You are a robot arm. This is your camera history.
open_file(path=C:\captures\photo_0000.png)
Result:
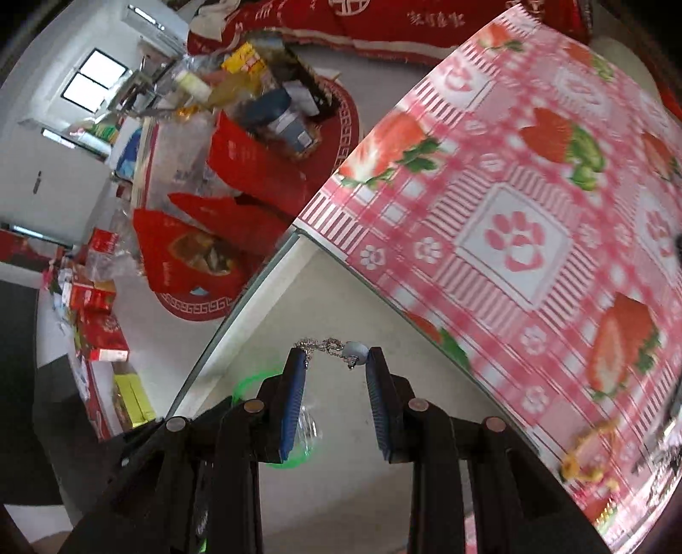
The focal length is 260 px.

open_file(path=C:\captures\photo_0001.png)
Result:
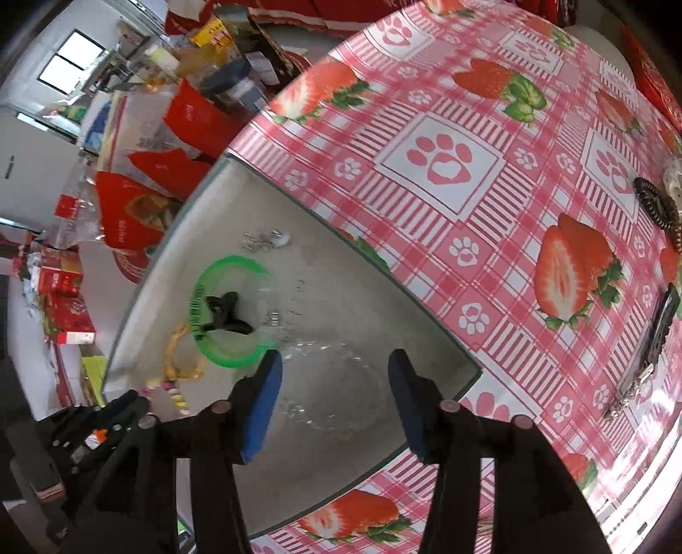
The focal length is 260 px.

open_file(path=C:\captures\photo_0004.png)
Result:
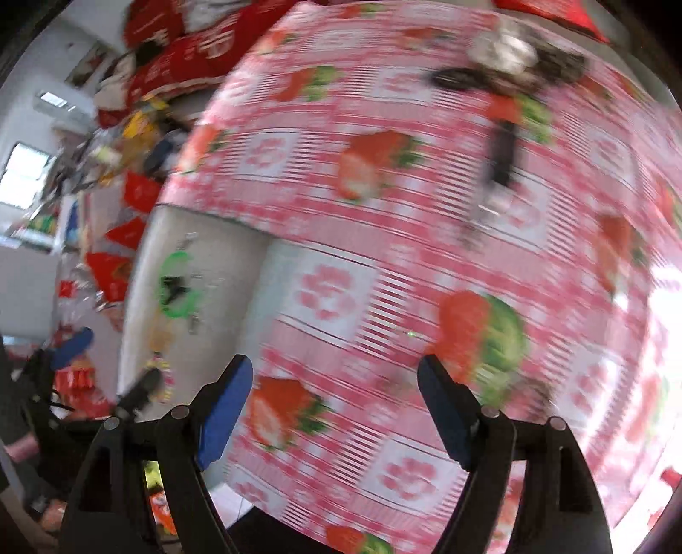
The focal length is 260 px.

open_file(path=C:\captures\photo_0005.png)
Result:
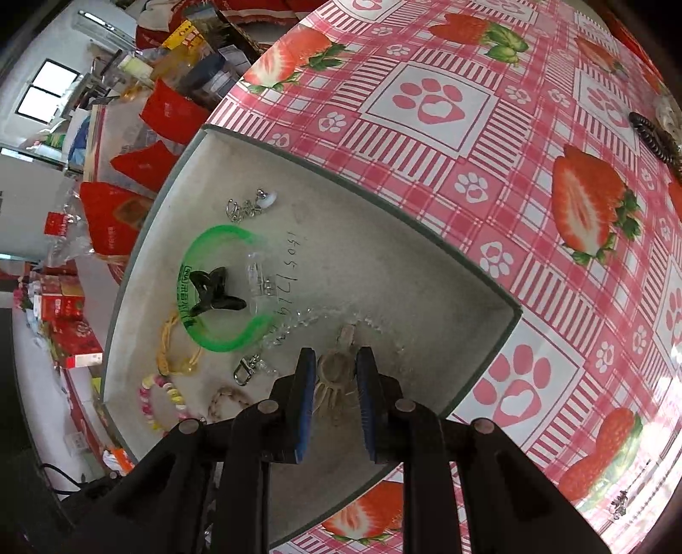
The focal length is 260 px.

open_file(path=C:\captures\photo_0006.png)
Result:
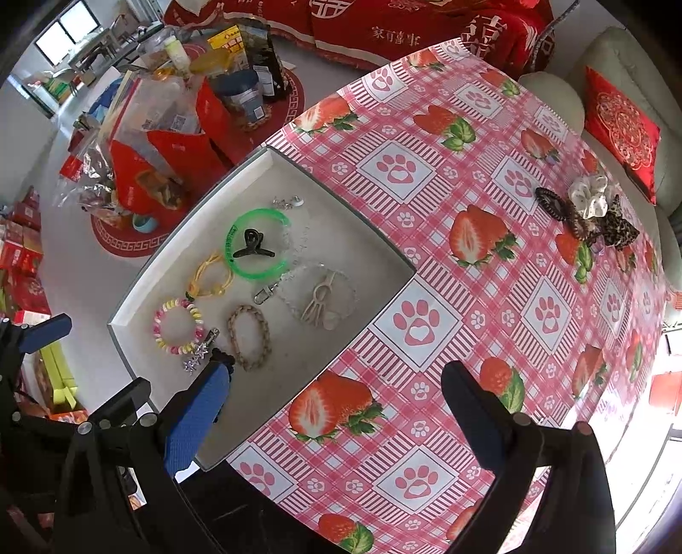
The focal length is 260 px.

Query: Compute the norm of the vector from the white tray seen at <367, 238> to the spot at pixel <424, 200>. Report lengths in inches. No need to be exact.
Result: 3
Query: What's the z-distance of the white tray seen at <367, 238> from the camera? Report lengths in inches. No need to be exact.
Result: 10
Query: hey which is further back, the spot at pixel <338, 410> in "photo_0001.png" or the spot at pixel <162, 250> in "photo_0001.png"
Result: spot at pixel <162, 250> in "photo_0001.png"
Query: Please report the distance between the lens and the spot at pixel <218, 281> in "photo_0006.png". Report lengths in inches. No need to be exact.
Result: 10
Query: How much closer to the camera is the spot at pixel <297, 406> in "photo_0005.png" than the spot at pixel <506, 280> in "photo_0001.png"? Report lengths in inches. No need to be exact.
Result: 2
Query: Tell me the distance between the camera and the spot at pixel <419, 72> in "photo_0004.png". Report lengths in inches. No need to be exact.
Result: 8
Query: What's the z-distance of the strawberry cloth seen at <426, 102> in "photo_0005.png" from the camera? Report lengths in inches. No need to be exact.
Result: 5
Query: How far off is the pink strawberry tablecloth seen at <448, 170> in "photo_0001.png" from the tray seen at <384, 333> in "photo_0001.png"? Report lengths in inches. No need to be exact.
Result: 5
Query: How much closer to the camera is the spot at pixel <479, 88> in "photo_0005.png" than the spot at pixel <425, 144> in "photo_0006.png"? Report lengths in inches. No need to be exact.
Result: 7
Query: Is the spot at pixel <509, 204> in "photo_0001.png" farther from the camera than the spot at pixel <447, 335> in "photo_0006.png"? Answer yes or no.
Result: No
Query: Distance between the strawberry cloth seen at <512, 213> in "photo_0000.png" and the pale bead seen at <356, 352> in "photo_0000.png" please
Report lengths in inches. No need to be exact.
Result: 6
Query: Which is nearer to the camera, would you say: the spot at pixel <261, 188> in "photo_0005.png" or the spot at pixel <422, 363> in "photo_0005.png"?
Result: spot at pixel <422, 363> in "photo_0005.png"
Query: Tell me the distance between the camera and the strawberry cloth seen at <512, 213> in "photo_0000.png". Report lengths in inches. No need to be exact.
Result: 6
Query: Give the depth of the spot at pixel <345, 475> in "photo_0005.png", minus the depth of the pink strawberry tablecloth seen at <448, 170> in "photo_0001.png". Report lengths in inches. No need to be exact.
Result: -1
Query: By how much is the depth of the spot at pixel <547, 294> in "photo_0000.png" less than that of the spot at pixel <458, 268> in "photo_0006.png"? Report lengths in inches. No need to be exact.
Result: 5
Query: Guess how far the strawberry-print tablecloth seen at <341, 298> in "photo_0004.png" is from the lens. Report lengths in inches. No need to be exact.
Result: 8
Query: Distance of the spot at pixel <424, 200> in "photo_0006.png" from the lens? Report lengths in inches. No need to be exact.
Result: 11
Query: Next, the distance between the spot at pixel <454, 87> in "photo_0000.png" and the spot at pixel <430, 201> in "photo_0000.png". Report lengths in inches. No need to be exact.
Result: 5
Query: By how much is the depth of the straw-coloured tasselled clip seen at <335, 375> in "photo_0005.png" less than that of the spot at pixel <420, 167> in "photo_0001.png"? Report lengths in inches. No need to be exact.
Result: 1
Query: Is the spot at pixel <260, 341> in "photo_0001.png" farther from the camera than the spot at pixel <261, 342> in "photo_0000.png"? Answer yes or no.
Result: No
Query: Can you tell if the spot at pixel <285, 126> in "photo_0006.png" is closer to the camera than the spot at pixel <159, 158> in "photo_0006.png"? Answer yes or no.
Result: Yes
